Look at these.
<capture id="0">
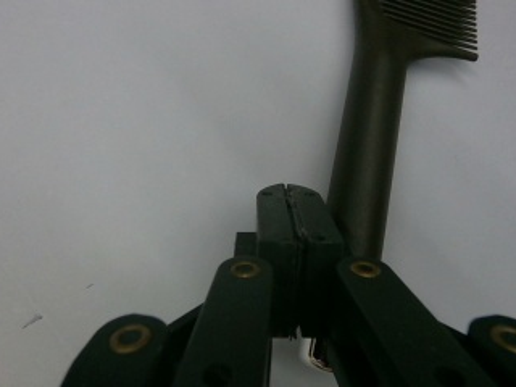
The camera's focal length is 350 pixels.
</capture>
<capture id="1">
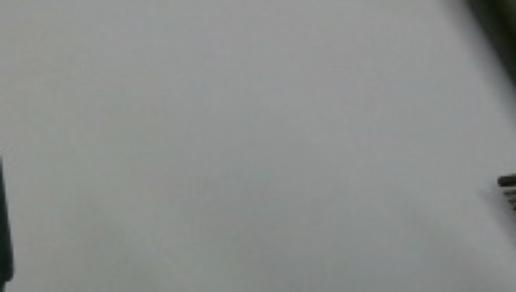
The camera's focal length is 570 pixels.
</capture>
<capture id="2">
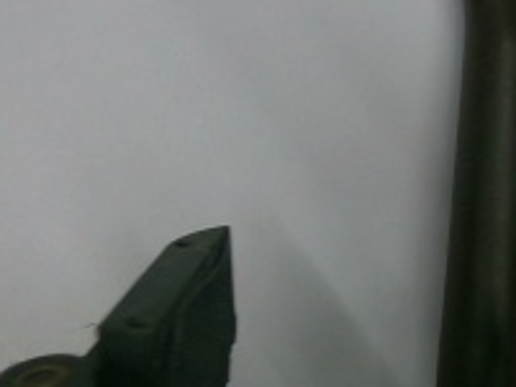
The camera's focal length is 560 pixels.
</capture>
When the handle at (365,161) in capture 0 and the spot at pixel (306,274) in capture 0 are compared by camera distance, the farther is the handle at (365,161) in capture 0.
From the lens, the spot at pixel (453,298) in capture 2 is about 12 centimetres away.
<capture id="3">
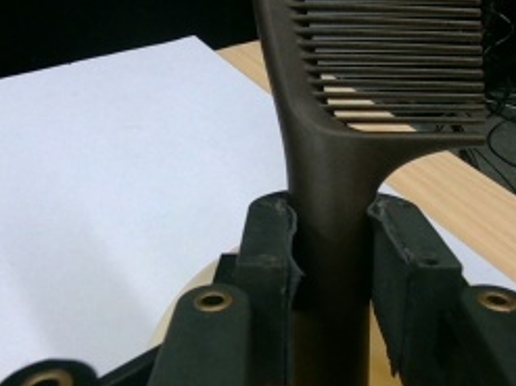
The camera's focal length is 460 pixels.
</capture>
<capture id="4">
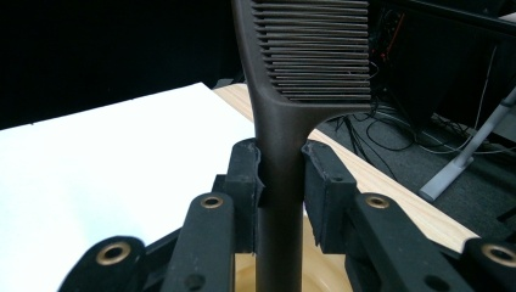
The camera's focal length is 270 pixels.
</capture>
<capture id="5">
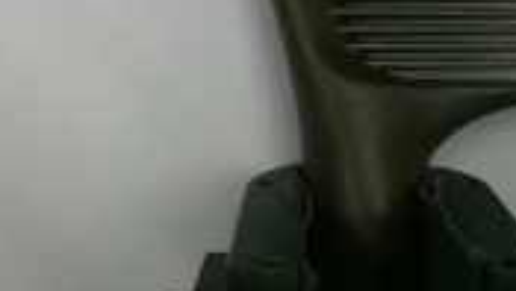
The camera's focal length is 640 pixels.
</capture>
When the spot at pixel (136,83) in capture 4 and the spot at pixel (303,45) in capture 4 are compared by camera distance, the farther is the spot at pixel (136,83) in capture 4.
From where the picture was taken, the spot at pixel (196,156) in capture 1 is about 19 centimetres away.
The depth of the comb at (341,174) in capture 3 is 9 centimetres.
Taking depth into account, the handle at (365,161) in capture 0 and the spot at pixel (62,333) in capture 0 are 11 centimetres apart.
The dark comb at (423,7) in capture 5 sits 8 centimetres from the camera.
